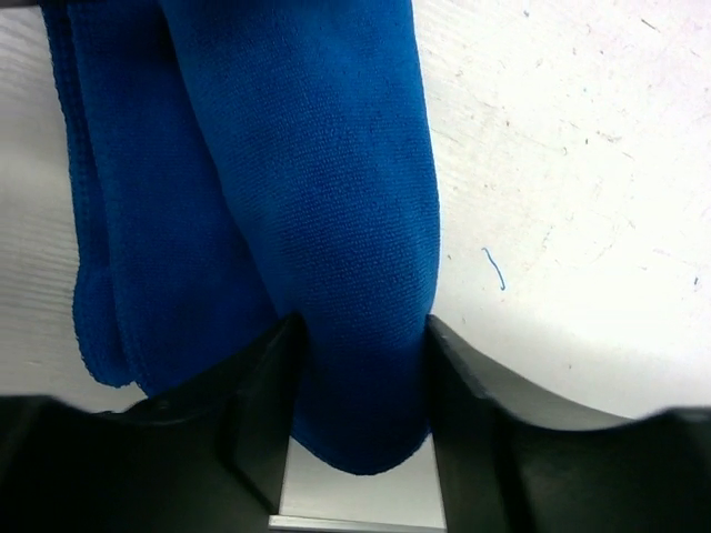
Query: Give the horizontal offset in the image from the fingertips to the blue towel located at [252, 169].
[A] 1.2 in left
[B] 1.2 in right
Result: A
Query: The blue towel located at [252, 169]: still ahead of the fingertips after they advance 2 in in the direction they face?
[A] No
[B] Yes
Result: A
